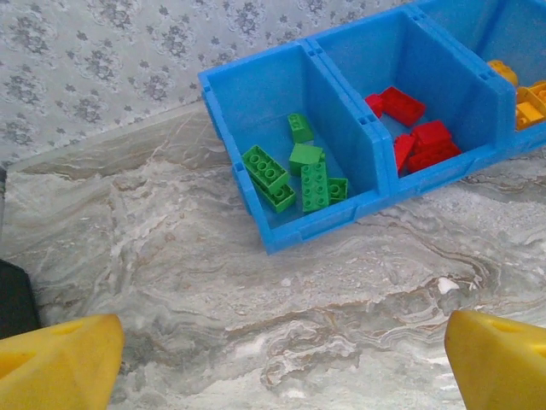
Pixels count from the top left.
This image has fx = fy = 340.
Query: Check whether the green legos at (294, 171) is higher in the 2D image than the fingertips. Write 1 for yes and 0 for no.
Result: 1
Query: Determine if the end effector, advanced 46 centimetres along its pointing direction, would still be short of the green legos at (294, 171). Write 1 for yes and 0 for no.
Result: 0
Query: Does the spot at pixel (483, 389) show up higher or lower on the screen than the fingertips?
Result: lower
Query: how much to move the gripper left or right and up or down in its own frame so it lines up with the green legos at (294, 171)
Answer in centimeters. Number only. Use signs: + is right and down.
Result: 1.8, 8.3
